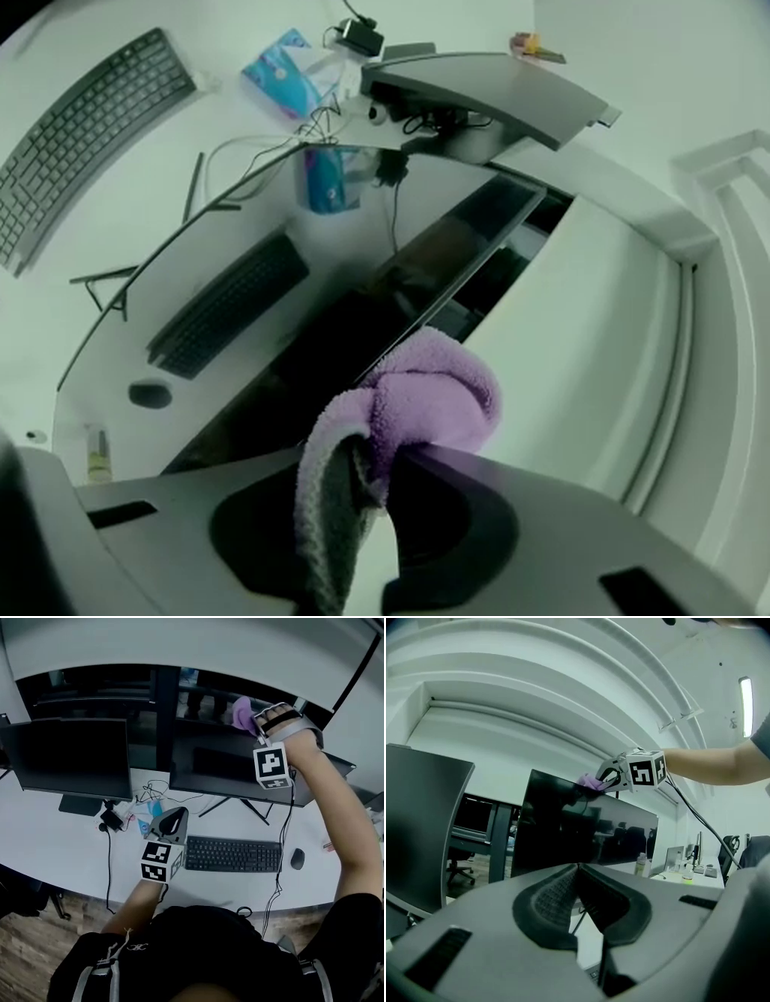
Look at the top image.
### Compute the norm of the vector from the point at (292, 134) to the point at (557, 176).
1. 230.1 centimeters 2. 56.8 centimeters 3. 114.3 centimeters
3

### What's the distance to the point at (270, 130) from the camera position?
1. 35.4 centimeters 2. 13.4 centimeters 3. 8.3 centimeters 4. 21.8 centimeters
1

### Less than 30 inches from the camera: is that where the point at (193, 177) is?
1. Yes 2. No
1

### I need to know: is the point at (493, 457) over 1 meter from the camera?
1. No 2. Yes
1

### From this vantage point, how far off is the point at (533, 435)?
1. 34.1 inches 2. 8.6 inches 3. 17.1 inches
3

